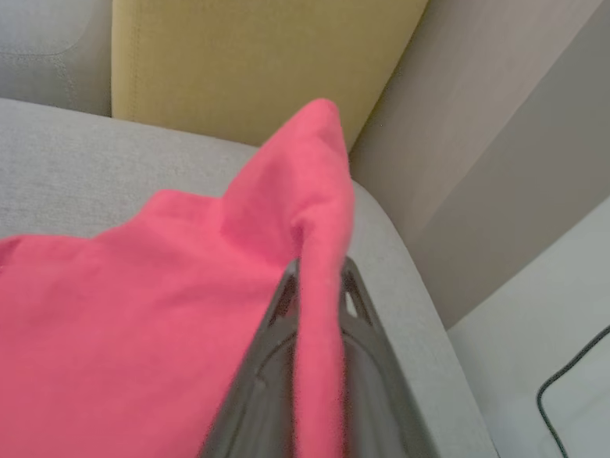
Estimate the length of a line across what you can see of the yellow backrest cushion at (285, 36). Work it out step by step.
Actual size ≈ 31.5 cm
Edges: (112, 36), (409, 36)
Apparent size = 409 − 112 = 297 px
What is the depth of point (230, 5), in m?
0.352
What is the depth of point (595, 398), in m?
0.478
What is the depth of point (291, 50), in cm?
39.5
